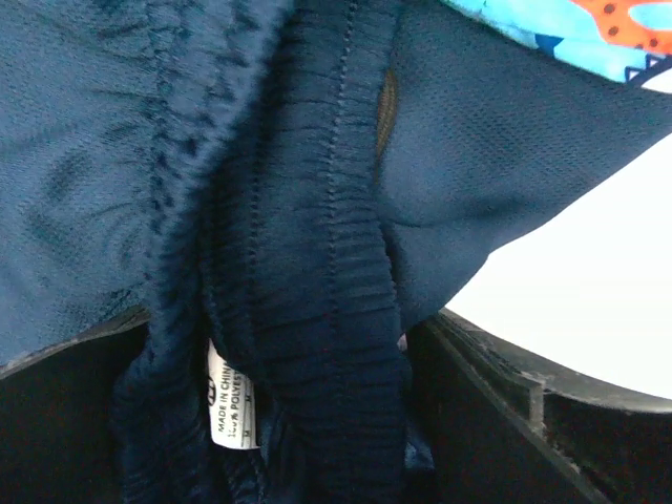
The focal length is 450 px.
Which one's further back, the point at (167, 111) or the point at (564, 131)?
The point at (564, 131)
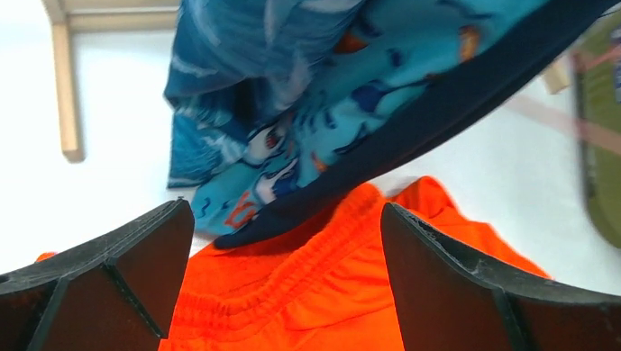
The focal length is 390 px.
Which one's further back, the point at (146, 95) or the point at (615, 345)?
The point at (146, 95)
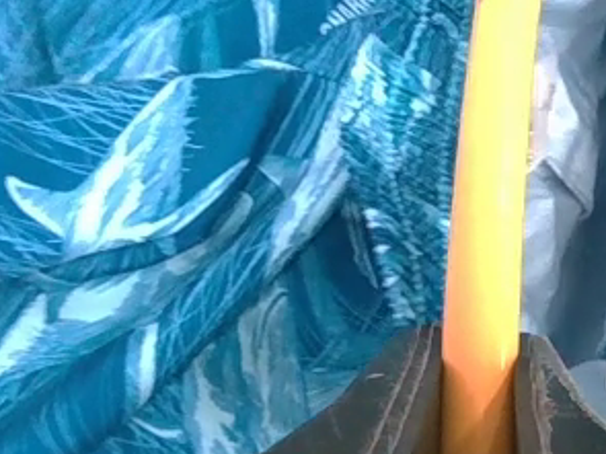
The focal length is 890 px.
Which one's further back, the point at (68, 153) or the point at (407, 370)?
The point at (68, 153)
